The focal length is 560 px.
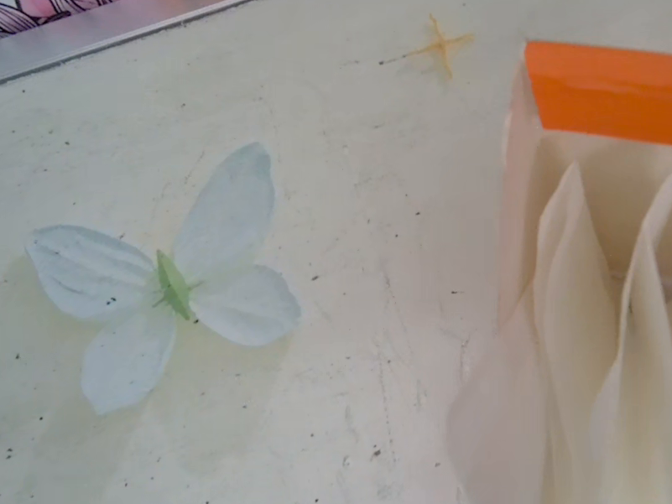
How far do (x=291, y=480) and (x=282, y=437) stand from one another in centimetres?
1.5

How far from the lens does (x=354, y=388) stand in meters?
0.22

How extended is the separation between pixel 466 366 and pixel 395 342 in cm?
2.9

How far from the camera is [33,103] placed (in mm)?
309

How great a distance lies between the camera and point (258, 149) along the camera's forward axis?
0.874 ft

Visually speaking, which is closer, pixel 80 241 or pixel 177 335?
pixel 177 335

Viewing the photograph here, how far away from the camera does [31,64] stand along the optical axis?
0.34 metres

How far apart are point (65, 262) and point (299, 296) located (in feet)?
0.33

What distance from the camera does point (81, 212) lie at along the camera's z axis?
0.930ft

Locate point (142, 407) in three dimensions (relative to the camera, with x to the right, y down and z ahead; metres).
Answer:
(-0.070, 0.057, 0.247)

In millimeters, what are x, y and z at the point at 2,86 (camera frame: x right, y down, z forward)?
(-142, -68, 318)

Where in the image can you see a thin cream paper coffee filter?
(500, 426)

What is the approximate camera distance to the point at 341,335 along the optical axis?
230 millimetres

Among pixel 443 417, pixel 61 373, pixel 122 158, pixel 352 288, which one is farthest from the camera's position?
pixel 122 158

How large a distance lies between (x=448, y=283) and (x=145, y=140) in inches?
5.83

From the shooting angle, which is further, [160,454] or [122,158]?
[122,158]

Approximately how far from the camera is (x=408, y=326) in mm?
221

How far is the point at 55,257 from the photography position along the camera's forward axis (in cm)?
28.0
